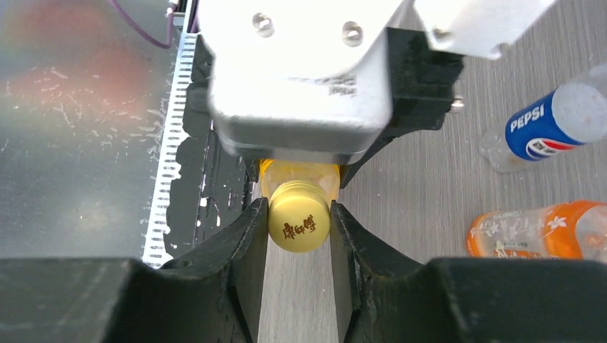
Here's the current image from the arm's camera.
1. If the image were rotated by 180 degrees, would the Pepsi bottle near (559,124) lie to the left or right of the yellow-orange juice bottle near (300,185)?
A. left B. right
A
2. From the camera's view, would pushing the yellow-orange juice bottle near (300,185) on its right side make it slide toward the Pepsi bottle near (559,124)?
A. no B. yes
A
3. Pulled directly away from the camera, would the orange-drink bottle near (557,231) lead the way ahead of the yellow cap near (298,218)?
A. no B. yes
B
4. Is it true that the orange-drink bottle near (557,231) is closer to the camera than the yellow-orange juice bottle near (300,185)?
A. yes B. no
B
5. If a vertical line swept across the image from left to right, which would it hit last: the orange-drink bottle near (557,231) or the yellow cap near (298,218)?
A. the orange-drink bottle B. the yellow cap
A
